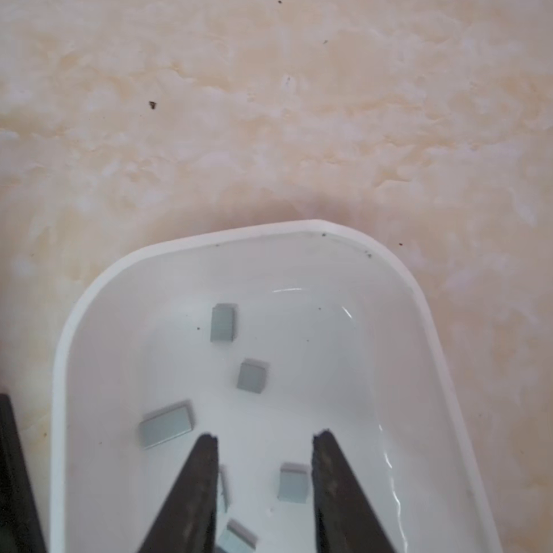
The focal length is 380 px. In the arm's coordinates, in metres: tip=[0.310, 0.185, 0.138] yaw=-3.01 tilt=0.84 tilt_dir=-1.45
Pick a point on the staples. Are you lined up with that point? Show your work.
Staples: pixel (292, 482)
Going straight down, the gripper lands at: (254, 422)
Gap right in the picture ≈ 0.020 m
Gap up in the picture ≈ -0.027 m
Picture right, in the arm's axes = (cos(yaw), sin(yaw)) = (cos(-3.01), sin(-3.01)) = (-0.991, -0.131)
Picture up, in the arm's axes = (-sin(yaw), cos(yaw)) = (0.131, -0.991)
Move = gap right * picture right + gap up * picture up = 0.020 * (-0.991, -0.131) + (-0.027) * (0.131, -0.991) = (-0.023, 0.024) m
Goal = tip + move = (0.310, 0.185) + (-0.023, 0.024) = (0.287, 0.209) m
Length of the move = sqrt((-0.023)^2 + 0.024^2) = 0.033 m
Lined up (within 0.02 m)? 0.033 >= 0.02, so no
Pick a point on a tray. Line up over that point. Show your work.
Tray: pixel (62, 366)
Going straight down, the gripper lands at: (254, 422)
Gap right in the picture ≈ -0.080 m
Gap up in the picture ≈ 0.024 m
Picture right, in the arm's axes = (cos(yaw), sin(yaw)) = (cos(-3.01), sin(-3.01)) = (-0.991, -0.131)
Picture up, in the arm's axes = (-sin(yaw), cos(yaw)) = (0.131, -0.991)
Move = gap right * picture right + gap up * picture up = -0.080 * (-0.991, -0.131) + 0.024 * (0.131, -0.991) = (0.082, -0.013) m
Goal = tip + move = (0.310, 0.185) + (0.082, -0.013) = (0.392, 0.172) m
Length of the move = sqrt(0.082^2 + (-0.013)^2) = 0.083 m
Already lined up (within 0.02 m)? 0.083 >= 0.02, so no
